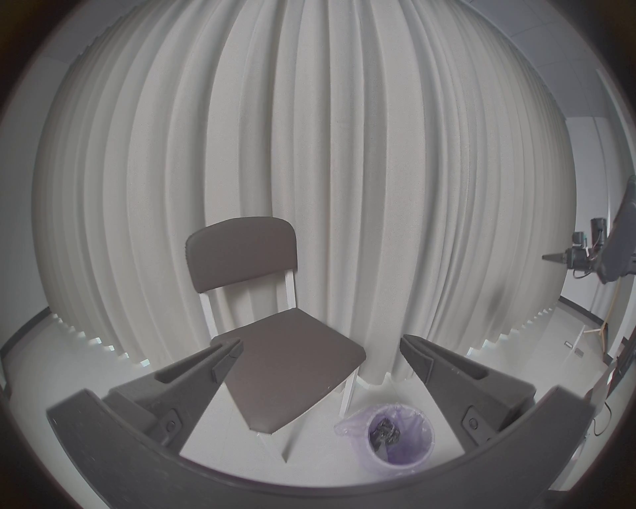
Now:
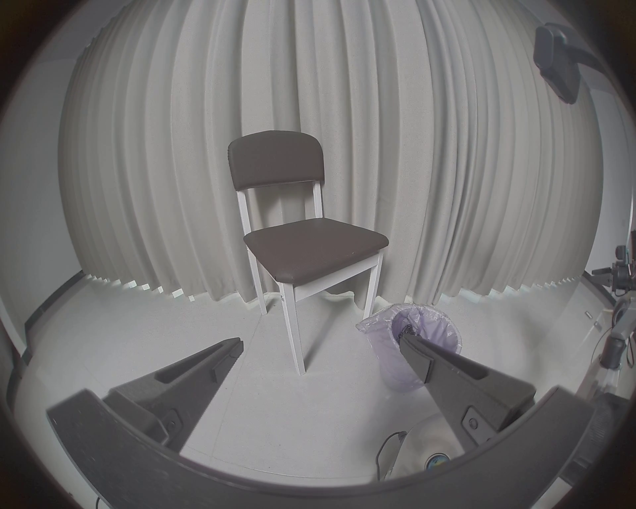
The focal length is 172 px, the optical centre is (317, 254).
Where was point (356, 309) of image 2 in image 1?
[333, 392]
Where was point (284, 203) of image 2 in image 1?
[253, 294]
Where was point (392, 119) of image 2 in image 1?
[375, 207]
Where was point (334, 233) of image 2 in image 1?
[308, 348]
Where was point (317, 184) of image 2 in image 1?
[290, 272]
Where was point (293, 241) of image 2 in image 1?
[264, 365]
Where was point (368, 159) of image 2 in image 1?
[346, 256]
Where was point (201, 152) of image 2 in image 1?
[161, 230]
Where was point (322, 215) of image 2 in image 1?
[295, 304]
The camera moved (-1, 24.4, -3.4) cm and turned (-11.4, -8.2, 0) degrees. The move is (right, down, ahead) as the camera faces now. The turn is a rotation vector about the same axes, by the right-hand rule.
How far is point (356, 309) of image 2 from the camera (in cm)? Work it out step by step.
Match in image 1: (333, 392)
Lens distortion: too large to triangulate
Depth ≈ 82.6 cm
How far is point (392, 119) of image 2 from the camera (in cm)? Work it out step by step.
Match in image 1: (375, 207)
Lens distortion: too large to triangulate
Depth ≈ 49.9 cm
